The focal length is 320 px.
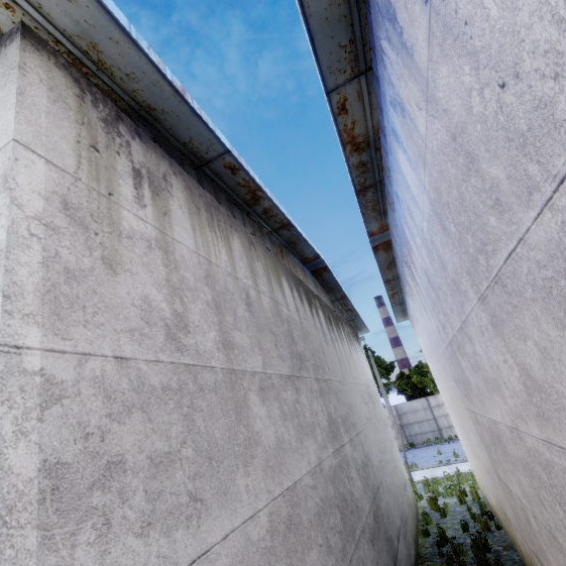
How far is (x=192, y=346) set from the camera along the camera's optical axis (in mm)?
2978

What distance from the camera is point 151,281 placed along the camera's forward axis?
2792mm

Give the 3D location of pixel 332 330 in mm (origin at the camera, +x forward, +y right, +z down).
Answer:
(10304, 1545, 1536)

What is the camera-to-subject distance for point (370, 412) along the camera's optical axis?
11369 millimetres

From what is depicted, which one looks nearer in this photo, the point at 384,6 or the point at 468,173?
the point at 468,173

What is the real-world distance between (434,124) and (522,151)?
1.22 meters

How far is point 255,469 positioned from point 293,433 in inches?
50.9

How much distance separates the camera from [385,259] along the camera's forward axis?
1077cm

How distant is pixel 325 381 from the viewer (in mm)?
7071

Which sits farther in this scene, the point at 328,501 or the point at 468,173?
the point at 328,501

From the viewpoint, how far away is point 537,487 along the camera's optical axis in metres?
3.91

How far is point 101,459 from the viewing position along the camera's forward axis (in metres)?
1.75

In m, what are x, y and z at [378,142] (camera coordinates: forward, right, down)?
(5.41, 1.53, -2.25)

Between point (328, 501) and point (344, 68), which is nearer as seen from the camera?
point (344, 68)

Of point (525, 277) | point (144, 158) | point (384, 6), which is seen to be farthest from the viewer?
point (144, 158)

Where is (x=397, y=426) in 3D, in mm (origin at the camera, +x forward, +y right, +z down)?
(28448, 10011, 12746)

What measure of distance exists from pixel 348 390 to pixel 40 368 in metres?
8.50

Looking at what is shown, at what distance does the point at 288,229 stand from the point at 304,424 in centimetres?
414

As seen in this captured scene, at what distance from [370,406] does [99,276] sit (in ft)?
38.1

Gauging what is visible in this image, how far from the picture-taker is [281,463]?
3750 millimetres

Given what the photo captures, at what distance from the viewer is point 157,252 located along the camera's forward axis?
3.05 meters

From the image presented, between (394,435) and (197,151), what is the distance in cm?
3184

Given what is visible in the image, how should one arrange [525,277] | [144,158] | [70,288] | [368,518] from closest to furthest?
1. [70,288]
2. [525,277]
3. [144,158]
4. [368,518]
